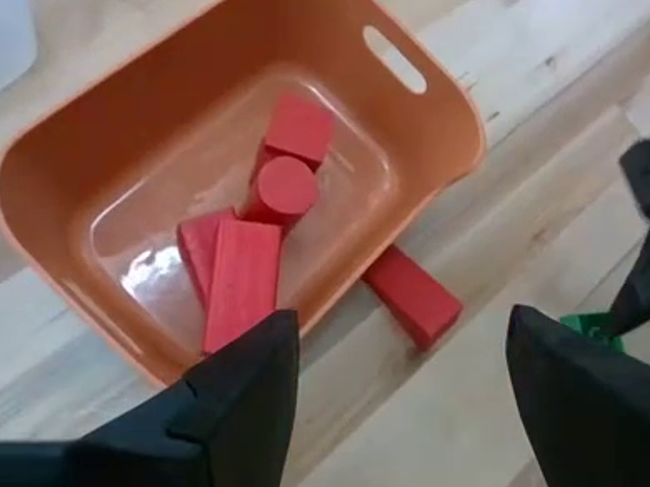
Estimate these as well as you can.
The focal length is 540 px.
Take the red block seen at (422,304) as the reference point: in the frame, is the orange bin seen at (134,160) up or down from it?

up

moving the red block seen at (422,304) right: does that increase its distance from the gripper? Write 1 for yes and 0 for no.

1

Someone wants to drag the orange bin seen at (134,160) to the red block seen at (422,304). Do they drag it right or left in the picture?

right

